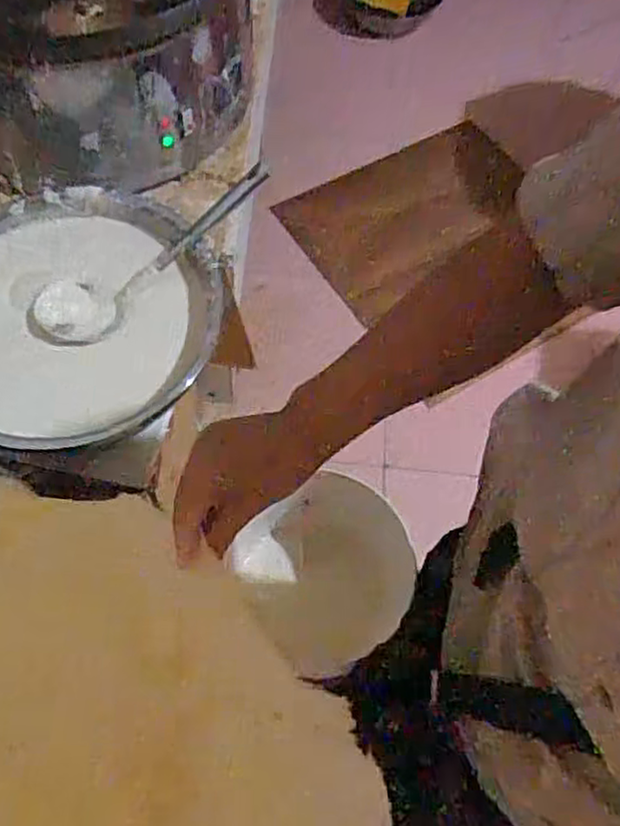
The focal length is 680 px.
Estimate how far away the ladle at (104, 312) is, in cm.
88.0
